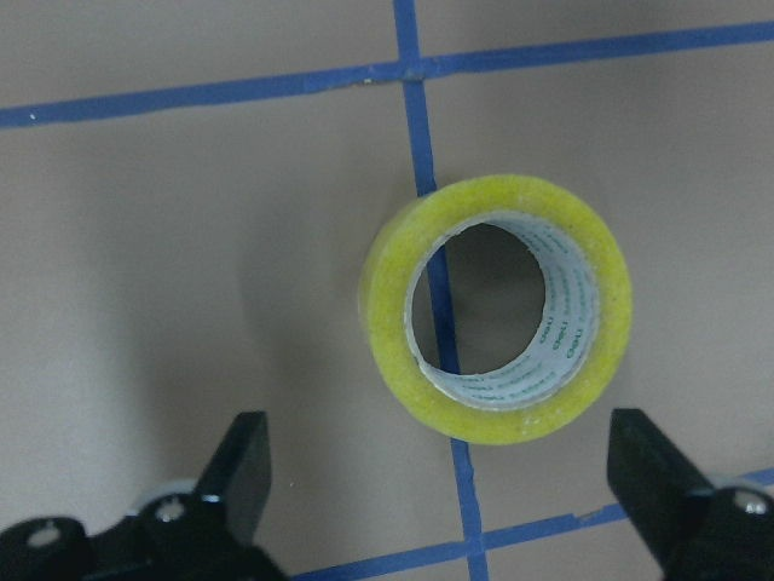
The sideways correction needed to align the end effector with the tape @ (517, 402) is 3.6 cm right.
Projected onto the approach axis, the distance from the fingertips to the tape comes to 7.2 cm.
